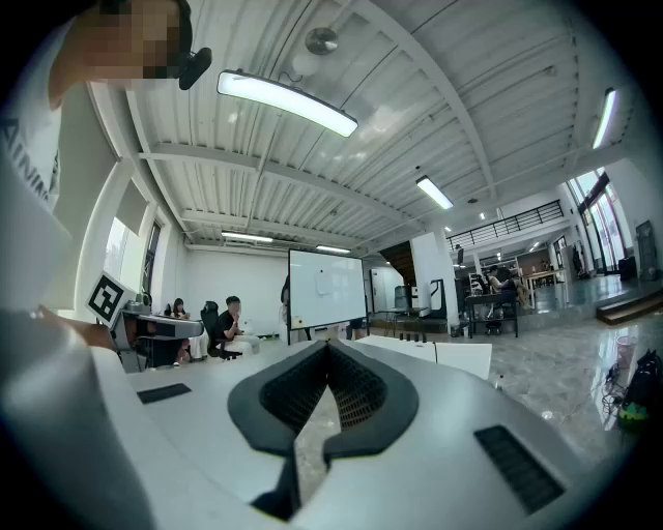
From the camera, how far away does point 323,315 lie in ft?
6.057

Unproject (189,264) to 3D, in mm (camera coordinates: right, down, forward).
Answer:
(-3904, 82, 3563)

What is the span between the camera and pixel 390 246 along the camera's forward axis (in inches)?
197.38

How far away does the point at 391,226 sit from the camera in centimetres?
409.9

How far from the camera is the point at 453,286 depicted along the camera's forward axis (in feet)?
10.462

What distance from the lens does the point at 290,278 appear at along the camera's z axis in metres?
1.693

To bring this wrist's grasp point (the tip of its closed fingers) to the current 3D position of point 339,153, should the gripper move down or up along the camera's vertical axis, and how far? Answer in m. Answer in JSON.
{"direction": "up", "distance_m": 1.464}

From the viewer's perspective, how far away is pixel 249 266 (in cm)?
434.8

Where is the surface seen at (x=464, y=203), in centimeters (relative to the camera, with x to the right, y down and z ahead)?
(318.5, -135.8, 284.4)

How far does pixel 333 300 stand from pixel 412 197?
100.57 inches

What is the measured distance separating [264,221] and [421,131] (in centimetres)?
335.3

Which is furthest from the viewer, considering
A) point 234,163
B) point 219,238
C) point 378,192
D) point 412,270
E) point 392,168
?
point 412,270

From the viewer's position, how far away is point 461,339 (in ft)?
8.332

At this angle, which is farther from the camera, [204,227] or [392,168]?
[204,227]

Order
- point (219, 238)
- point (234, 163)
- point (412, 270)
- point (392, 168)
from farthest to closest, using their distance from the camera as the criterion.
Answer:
1. point (412, 270)
2. point (219, 238)
3. point (392, 168)
4. point (234, 163)

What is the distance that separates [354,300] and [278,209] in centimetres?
230.7

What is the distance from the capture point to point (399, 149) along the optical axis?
1697mm

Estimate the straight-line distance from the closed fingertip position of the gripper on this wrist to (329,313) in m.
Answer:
1.900

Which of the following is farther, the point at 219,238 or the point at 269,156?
the point at 219,238

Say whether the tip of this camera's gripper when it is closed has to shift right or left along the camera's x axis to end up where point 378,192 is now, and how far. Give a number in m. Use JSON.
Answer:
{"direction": "right", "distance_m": 0.933}

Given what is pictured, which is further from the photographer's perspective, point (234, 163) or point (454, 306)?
point (454, 306)

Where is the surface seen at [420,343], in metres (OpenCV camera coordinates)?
(1.045, 0.927, 1.511)

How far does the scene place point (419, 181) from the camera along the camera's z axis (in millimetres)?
1892

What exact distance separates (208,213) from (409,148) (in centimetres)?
380.6

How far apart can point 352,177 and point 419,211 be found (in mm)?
2084

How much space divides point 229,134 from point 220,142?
0.184 meters

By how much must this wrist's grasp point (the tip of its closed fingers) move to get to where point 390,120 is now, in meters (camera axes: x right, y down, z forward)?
(0.690, -1.607, 1.203)
